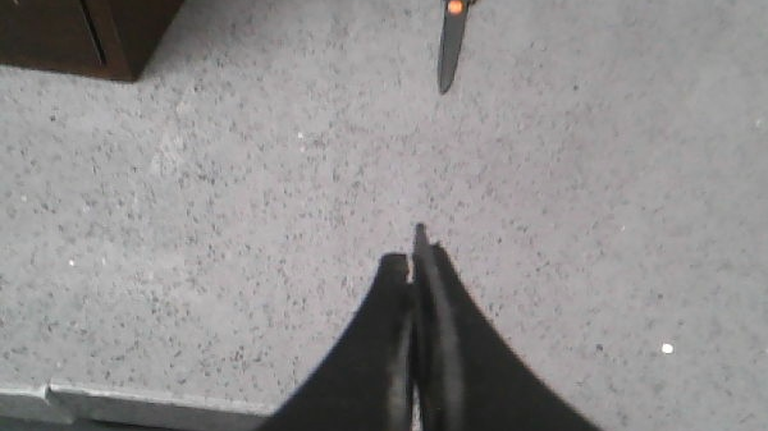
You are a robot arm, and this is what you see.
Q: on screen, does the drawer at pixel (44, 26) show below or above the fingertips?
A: above
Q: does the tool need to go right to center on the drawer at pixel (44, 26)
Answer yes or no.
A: no
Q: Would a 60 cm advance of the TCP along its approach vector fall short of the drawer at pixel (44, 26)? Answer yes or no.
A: no
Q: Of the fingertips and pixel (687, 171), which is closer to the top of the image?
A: pixel (687, 171)
